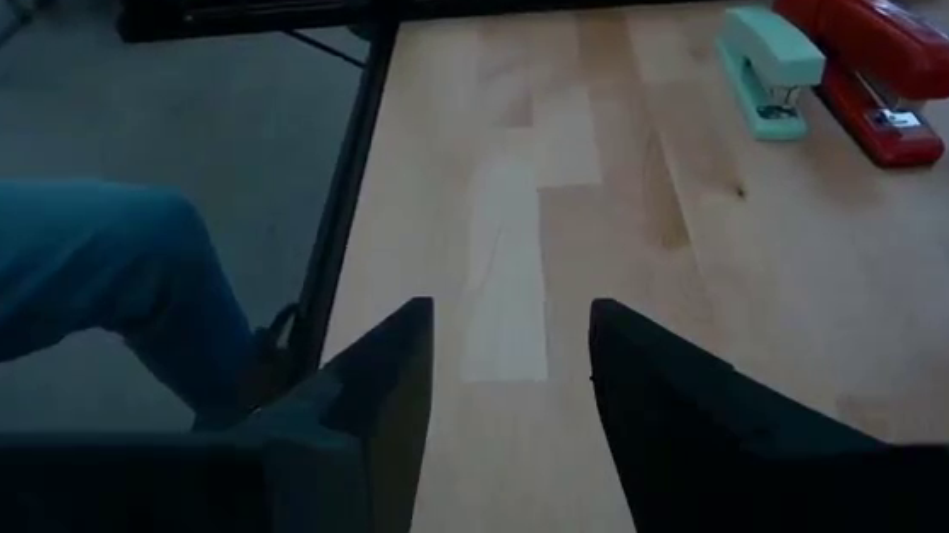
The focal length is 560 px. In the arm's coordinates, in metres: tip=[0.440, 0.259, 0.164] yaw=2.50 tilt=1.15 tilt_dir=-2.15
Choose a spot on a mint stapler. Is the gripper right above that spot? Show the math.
Mint stapler: at (772, 62)
Spot straight below the gripper: below the image
Gap right in the image: about 0.174 m
Gap up in the image: about 0.256 m
Image right, in the arm's axes = (cos(yaw), sin(yaw)) = (cos(2.50), sin(2.50)) = (-0.801, 0.598)
Image up, in the arm's axes = (-sin(yaw), cos(yaw)) = (-0.598, -0.801)
Move = gap right * image right + gap up * image up = 0.174 * (-0.801, 0.598) + 0.256 * (-0.598, -0.801) = (-0.292, -0.101) m
Target = tip + move = (0.440, 0.259) + (-0.292, -0.101) = (0.148, 0.158) m
Length of the move = sqrt((-0.292)^2 + (-0.101)^2) = 0.309 m
Lined up (within 0.02 m)? 0.309 >= 0.02, so no
